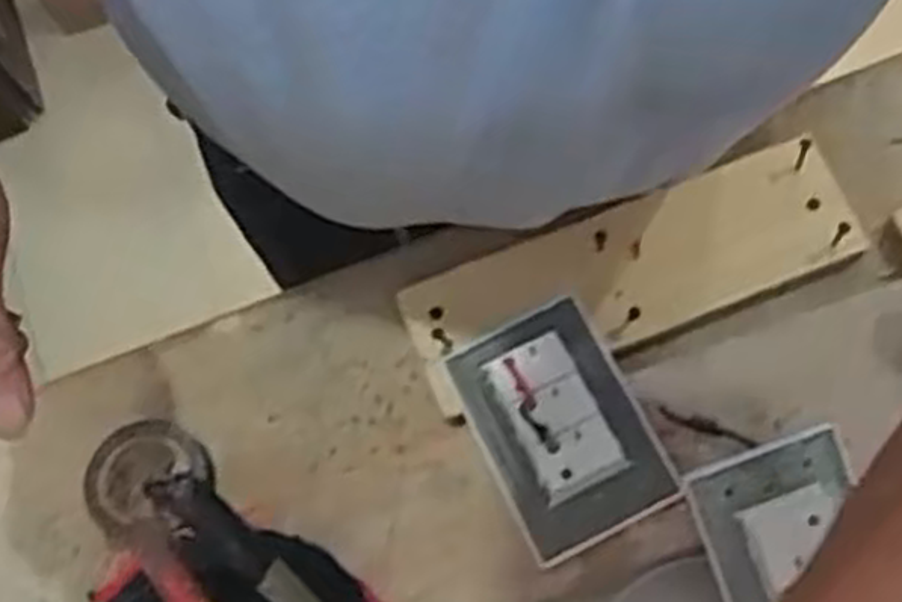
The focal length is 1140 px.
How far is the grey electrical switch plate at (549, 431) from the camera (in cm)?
55.5
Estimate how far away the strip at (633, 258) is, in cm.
63.0
